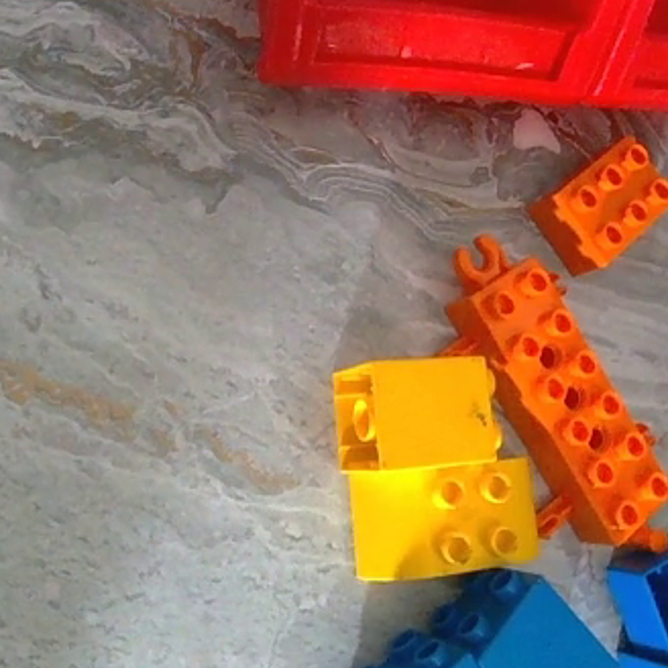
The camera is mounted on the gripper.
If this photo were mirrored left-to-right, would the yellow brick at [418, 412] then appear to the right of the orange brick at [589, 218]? yes
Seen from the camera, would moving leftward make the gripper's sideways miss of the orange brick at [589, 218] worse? yes
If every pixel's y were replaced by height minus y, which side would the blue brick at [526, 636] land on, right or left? right
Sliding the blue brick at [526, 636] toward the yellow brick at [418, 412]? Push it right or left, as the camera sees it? left
